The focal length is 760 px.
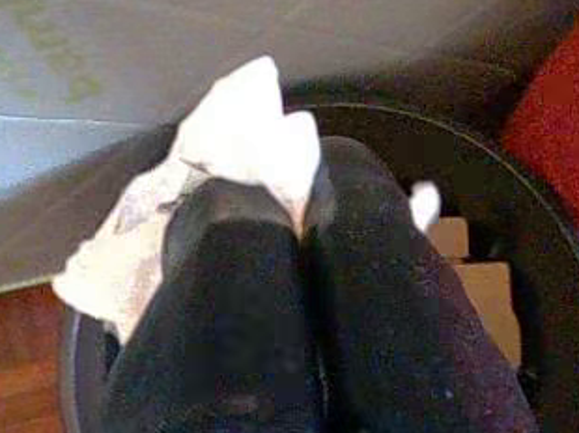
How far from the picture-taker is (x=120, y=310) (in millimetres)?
108

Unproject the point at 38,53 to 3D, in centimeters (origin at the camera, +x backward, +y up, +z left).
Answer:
(-28.5, 6.1, 9.6)

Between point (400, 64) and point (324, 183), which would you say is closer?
point (324, 183)

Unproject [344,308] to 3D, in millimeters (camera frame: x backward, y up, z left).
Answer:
(-63, -8, -5)

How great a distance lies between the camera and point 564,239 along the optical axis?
1.322 ft

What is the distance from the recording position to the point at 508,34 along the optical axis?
0.41 meters

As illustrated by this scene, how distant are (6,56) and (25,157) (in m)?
0.11

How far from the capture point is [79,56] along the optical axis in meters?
0.30

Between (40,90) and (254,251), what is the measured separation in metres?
0.28

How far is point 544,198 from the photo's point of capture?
40.3cm

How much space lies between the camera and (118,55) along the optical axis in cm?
30.5

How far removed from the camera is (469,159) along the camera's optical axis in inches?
16.87

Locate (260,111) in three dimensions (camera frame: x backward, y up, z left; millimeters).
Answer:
(-92, 13, 4)

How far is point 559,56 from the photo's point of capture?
37.7cm

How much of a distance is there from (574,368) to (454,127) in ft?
0.50

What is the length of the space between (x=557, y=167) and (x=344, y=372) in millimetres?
358

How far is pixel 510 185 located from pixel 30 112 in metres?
0.25

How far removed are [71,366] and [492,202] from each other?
9.93 inches

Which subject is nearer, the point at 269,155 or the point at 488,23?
the point at 269,155

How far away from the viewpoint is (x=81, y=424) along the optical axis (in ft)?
1.24
